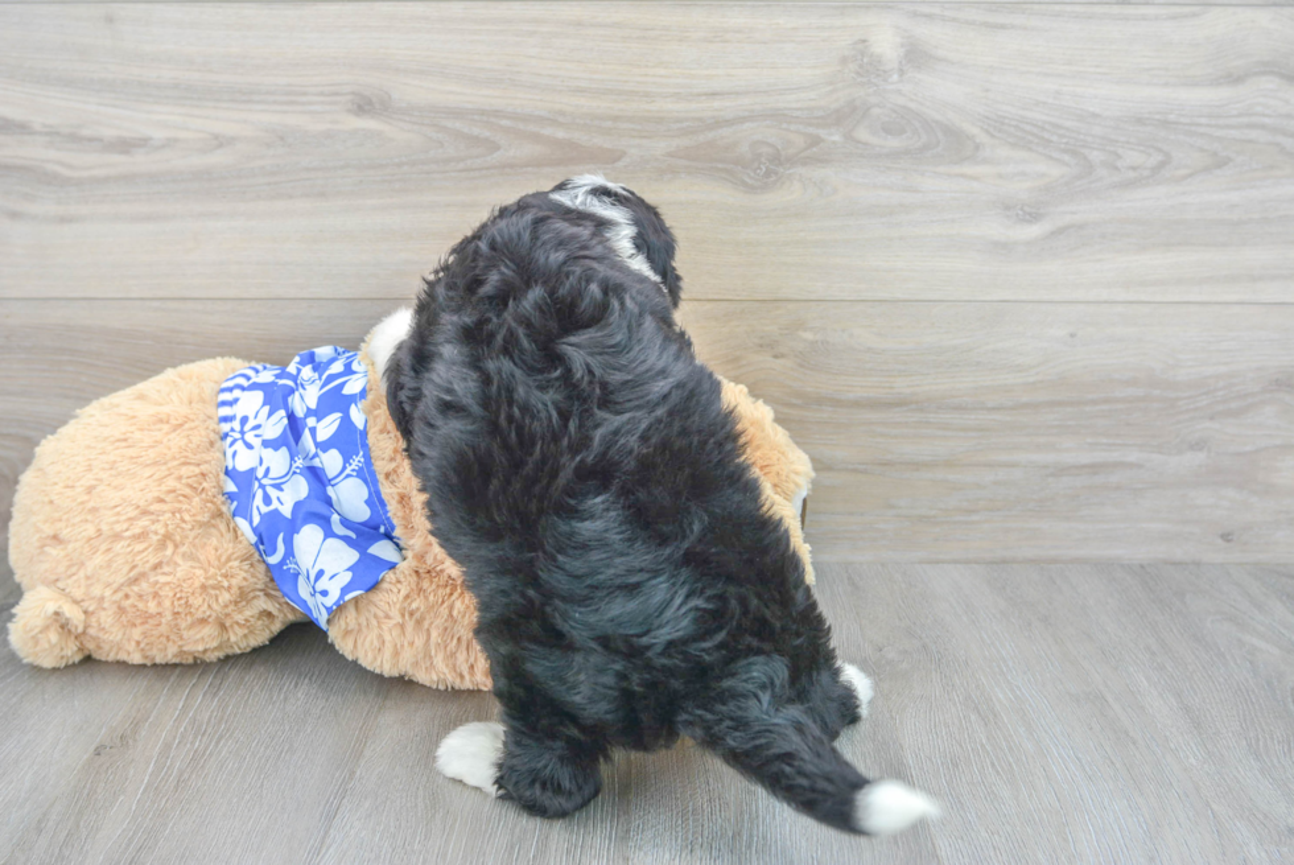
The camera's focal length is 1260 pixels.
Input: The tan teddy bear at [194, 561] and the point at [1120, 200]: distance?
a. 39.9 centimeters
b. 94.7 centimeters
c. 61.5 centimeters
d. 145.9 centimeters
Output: c
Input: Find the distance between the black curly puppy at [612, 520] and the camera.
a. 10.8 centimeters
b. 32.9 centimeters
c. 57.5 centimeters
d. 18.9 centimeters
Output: c
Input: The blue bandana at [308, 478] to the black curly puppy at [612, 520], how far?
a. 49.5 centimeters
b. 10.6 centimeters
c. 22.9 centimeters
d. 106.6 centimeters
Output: c
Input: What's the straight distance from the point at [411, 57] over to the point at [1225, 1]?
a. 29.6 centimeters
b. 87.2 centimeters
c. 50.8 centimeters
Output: c
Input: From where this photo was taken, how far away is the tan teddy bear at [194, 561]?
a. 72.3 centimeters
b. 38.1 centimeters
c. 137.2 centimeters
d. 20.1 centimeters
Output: a
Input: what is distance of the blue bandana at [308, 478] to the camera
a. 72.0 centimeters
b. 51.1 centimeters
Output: a
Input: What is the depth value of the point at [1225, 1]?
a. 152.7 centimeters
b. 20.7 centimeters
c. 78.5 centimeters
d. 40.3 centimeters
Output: c
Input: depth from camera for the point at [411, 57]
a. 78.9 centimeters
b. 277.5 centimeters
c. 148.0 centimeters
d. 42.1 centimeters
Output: a
